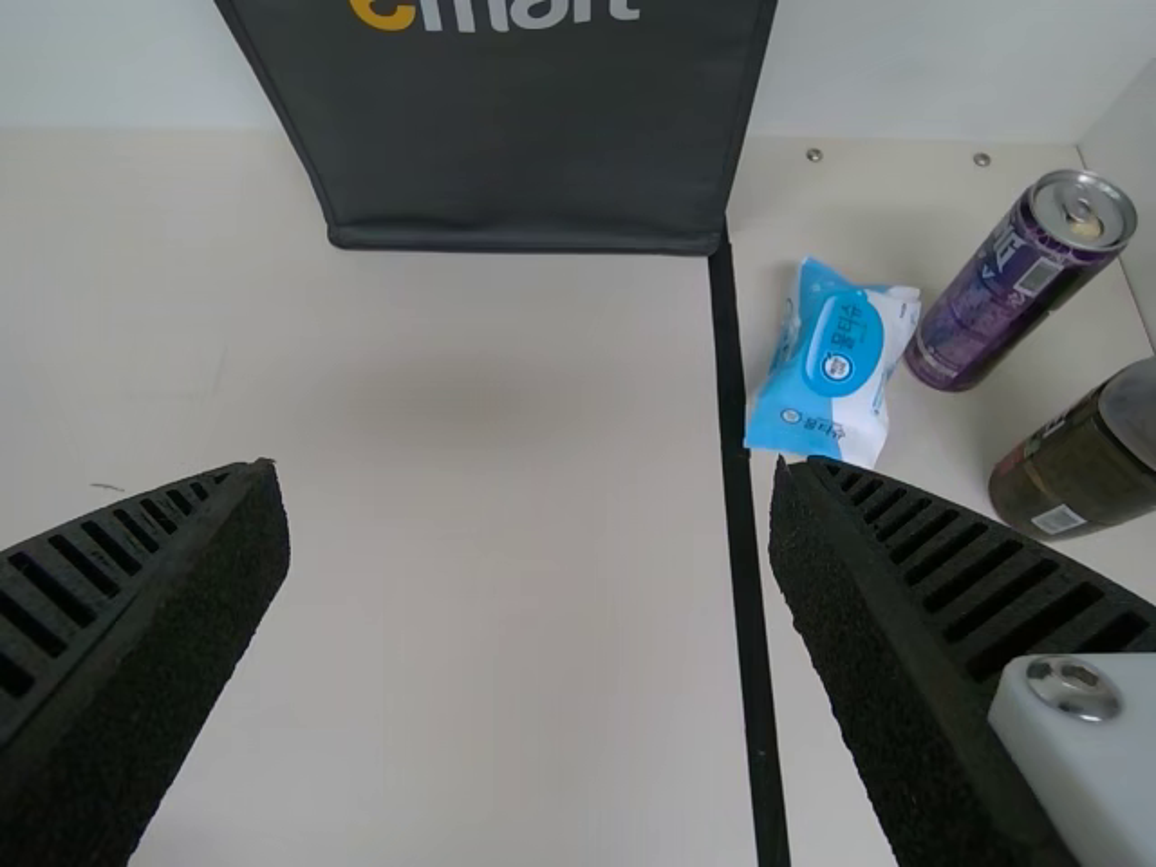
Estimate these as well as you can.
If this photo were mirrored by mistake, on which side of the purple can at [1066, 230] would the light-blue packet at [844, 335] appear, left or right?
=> right
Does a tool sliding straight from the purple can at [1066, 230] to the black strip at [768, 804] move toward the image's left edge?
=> yes
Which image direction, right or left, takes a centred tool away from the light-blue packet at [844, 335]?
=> left
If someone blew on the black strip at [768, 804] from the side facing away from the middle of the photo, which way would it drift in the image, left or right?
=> left
